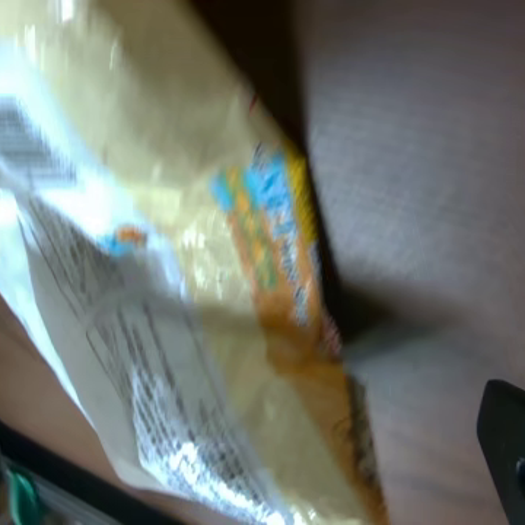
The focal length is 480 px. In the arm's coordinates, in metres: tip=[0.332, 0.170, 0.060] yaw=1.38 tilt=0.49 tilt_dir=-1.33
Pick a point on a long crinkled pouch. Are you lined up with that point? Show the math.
Long crinkled pouch: at (169, 321)
Going straight down, the gripper lands at: (297, 298)
Gap right in the image ≈ -0.031 m
Gap up in the image ≈ -0.008 m
Image right, in the arm's axes = (cos(yaw), sin(yaw)) = (cos(1.38), sin(1.38)) = (0.190, 0.982)
Image up, in the arm's axes = (-sin(yaw), cos(yaw)) = (-0.982, 0.190)
Move = gap right * image right + gap up * image up = -0.031 * (0.190, 0.982) + (-0.008) * (-0.982, 0.190) = (0.002, -0.032) m
New position = tip + move = (0.332, 0.170) + (0.002, -0.032) = (0.334, 0.138) m
Length of the move = sqrt(0.002^2 + (-0.032)^2) = 0.032 m
Lined up (within 0.02 m)? 0.032 >= 0.02, so no
